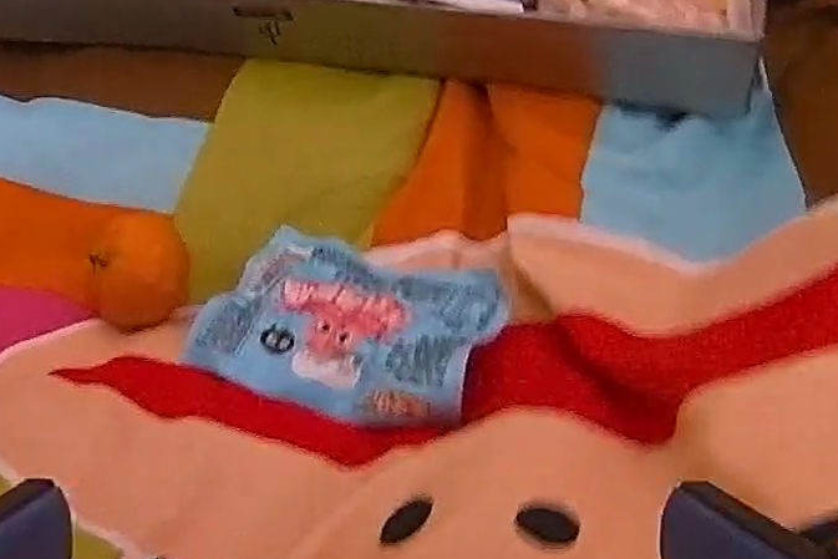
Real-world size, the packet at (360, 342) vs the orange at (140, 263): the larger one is the packet.
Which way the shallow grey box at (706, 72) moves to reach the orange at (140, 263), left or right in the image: left.
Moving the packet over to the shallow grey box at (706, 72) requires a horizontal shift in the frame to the right.
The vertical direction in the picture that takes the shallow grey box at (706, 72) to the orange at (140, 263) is down.
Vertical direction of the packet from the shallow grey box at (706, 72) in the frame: down
